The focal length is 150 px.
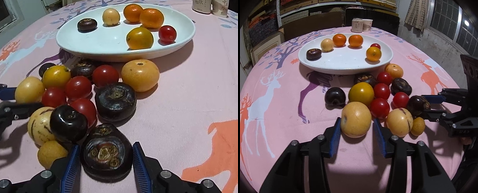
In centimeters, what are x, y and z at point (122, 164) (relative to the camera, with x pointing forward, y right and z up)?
(10.2, 0.3, -5.0)

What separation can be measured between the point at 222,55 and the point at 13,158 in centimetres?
34.2

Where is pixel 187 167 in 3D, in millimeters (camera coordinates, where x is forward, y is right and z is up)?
(104, 59, -58)

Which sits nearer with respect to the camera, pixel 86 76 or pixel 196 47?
pixel 86 76

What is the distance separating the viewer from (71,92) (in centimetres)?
15.6

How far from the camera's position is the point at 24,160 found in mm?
123

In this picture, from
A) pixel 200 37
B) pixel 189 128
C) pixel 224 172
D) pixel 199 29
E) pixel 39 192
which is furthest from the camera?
pixel 199 29

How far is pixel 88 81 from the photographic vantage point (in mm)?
164

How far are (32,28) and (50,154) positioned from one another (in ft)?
1.678

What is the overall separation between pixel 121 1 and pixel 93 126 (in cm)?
54.1

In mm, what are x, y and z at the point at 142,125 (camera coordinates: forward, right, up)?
(139, 23, -27)

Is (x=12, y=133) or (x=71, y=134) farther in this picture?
(x=12, y=133)

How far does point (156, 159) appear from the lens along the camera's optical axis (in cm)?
9.3

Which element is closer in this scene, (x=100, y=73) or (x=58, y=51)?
(x=100, y=73)

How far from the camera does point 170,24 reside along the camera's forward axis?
0.889 feet

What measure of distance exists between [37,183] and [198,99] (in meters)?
0.168

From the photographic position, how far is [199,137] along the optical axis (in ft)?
0.397

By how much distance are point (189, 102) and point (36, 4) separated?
1.672m

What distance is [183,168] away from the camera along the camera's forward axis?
0.104m

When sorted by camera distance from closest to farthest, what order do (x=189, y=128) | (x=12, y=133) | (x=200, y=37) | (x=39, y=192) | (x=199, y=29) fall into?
(x=39, y=192) < (x=189, y=128) < (x=12, y=133) < (x=200, y=37) < (x=199, y=29)

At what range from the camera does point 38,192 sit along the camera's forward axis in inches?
2.14

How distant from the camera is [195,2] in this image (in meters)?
0.361

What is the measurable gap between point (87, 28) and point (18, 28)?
1.314 metres
